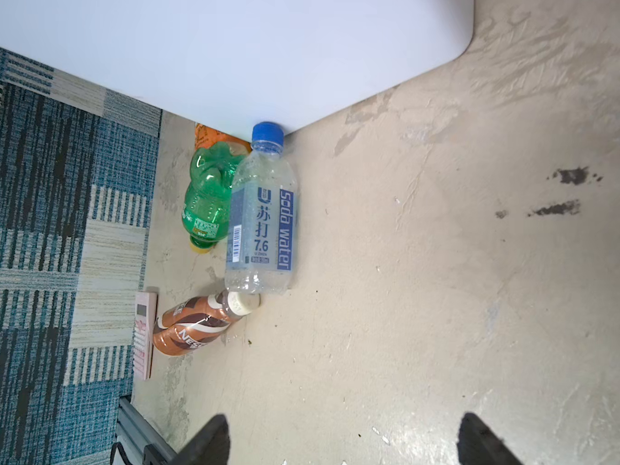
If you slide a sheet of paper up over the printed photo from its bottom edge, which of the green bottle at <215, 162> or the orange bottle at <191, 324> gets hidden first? The orange bottle
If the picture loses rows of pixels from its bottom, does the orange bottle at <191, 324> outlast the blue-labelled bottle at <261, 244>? No
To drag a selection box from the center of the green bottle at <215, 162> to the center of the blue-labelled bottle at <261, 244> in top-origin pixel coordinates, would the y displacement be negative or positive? Positive
